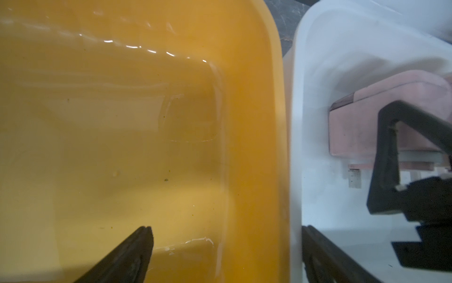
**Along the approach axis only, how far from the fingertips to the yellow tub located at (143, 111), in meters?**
around 0.073 meters

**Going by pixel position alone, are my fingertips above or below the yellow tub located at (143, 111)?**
below

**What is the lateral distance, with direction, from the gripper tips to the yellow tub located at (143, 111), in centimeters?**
7.0 centimeters left

